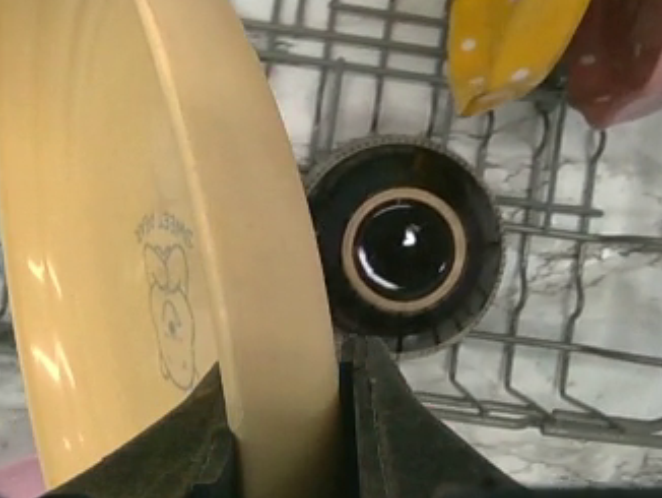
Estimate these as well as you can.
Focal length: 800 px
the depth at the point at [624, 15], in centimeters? Close to 29.5 cm.
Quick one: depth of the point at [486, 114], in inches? It's roughly 16.3 in from the lens.
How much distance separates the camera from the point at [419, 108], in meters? Maybe 0.415 m.
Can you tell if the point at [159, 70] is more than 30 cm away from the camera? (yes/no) no
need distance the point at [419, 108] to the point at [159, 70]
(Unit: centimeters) It's about 32.2 cm.
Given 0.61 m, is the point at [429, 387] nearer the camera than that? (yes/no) yes
